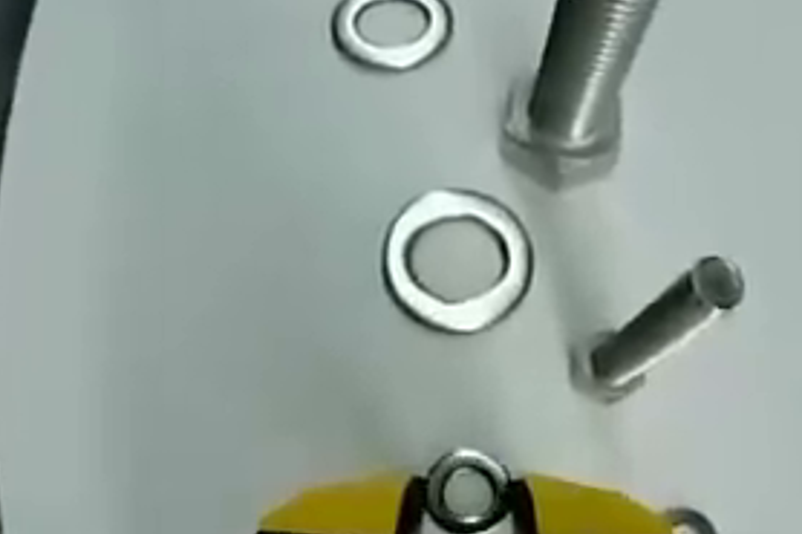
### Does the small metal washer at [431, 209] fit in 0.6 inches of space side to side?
no

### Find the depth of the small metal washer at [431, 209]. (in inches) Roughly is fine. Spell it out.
six inches

